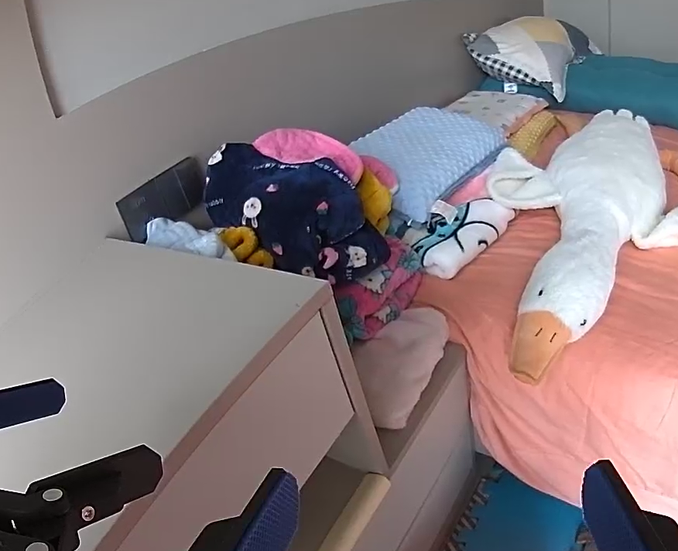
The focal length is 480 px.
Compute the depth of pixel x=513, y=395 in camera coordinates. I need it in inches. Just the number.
29.2

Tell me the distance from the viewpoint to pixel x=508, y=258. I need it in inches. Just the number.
33.8

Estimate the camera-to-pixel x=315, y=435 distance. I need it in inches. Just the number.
18.5

